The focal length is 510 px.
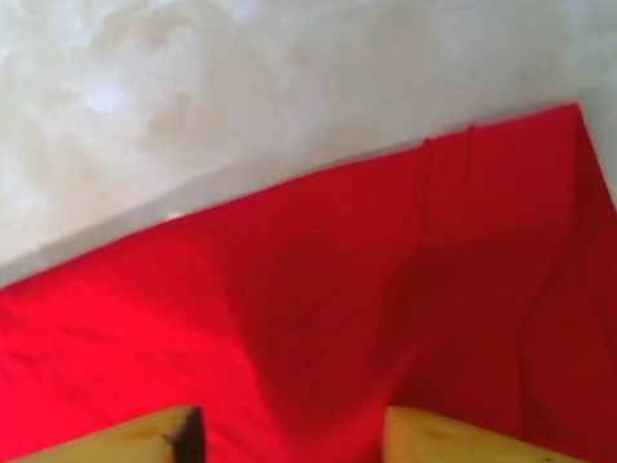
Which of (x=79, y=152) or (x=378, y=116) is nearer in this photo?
(x=378, y=116)

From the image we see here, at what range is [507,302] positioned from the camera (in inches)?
3.45

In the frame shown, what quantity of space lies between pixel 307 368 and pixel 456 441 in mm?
37

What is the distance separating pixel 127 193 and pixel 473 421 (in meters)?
0.09

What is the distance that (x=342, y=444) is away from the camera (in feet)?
0.34

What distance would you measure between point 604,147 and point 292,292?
0.199 ft

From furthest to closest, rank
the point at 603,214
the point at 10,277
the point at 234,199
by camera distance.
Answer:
the point at 10,277
the point at 234,199
the point at 603,214

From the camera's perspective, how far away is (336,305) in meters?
0.10

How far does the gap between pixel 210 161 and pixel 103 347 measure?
0.187 ft

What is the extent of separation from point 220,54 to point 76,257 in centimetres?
6.4

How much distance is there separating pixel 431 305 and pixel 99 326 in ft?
0.27

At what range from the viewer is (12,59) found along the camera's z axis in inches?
4.71

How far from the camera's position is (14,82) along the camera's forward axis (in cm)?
12.1

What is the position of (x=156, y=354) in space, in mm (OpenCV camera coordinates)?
(-36, 29, 119)

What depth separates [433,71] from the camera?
0.286ft

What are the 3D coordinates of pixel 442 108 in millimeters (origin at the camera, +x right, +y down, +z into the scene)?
(23, -21, 88)

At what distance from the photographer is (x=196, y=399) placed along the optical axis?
117mm

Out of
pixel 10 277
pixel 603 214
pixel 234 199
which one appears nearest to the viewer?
pixel 603 214

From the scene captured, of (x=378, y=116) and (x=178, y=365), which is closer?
(x=378, y=116)

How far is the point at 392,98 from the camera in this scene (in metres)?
0.09

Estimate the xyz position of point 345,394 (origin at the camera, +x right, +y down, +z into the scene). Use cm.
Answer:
(0.7, 3.3, 10.3)

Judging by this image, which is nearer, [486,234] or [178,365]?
[486,234]

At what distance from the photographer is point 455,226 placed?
0.292 feet
